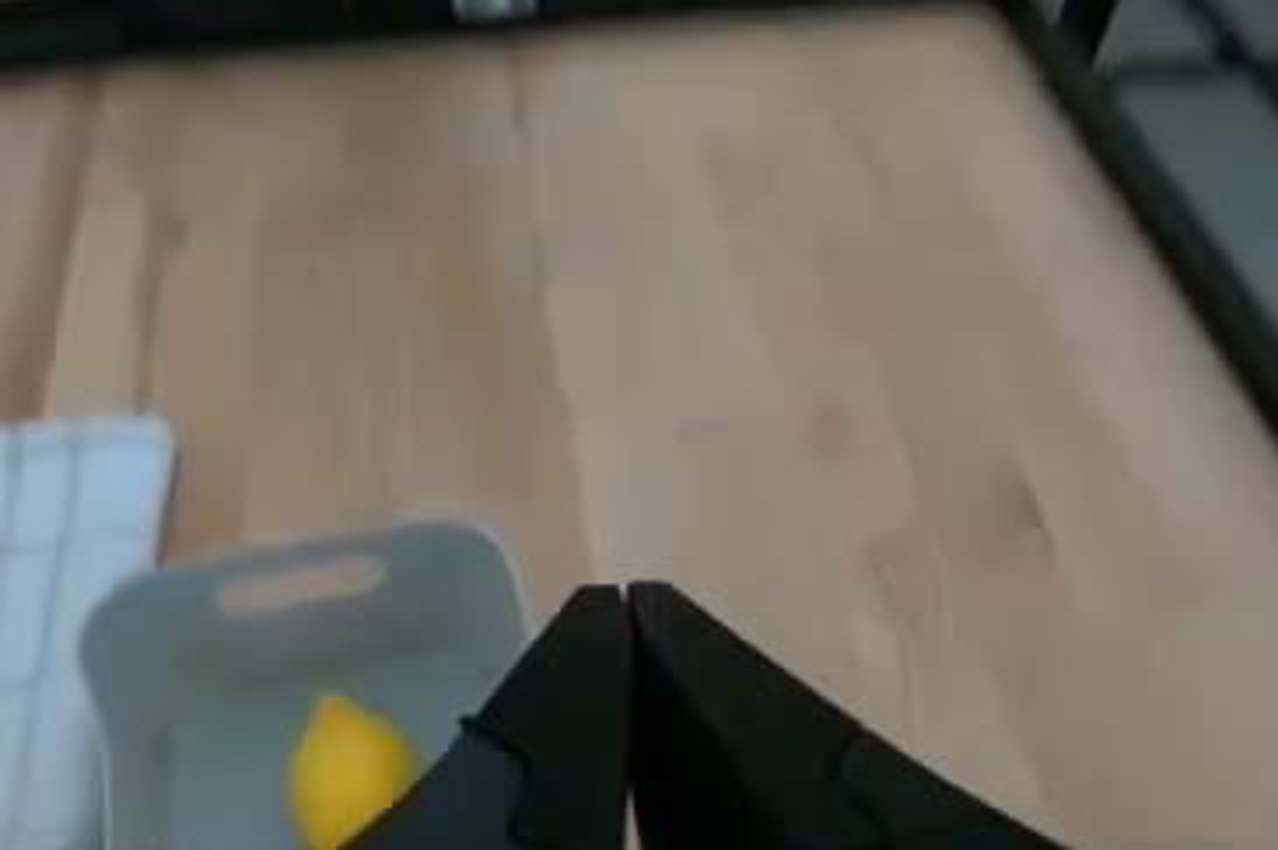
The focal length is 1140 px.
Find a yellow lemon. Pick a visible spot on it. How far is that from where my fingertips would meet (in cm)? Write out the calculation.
Where the fingertips would meet: pixel (618, 625), depth ≈ 10.9 cm
Yellow lemon: pixel (351, 767), depth ≈ 34.5 cm
Ahead = object depth − fingertip depth = 34.5 − 10.9 = 23.6 cm
Right of the fingertips ≈ -5.8 cm
Down from the fingertips ≈ 8.4 cm
Distance = √(ahead² + right² + down²) = √(23.6² + (-5.8)² + 8.4²) = 25.7 cm
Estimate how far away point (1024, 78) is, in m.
0.628
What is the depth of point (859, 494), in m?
0.457
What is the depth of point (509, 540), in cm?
44.4
